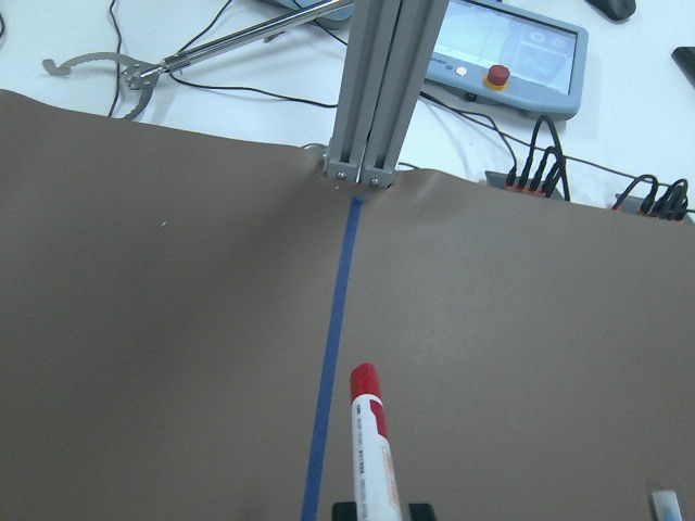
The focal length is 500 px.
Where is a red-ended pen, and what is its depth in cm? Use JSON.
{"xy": [377, 502], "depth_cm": 16.3}
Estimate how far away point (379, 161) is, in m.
0.46
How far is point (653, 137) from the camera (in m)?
0.75
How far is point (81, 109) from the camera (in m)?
0.63
